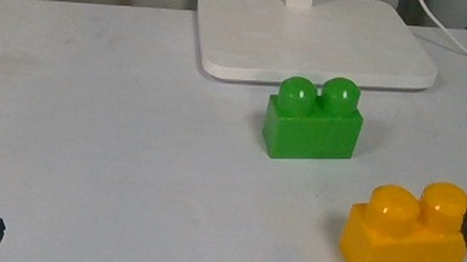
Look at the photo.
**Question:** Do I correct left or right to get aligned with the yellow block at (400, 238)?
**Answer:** Right.

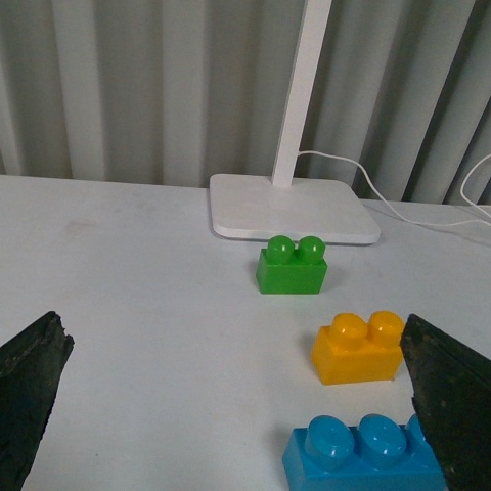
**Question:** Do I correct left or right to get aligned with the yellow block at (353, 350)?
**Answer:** Right.

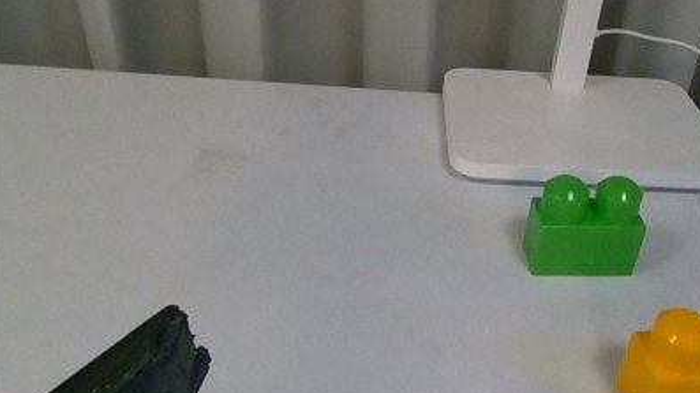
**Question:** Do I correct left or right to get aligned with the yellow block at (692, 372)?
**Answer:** Right.

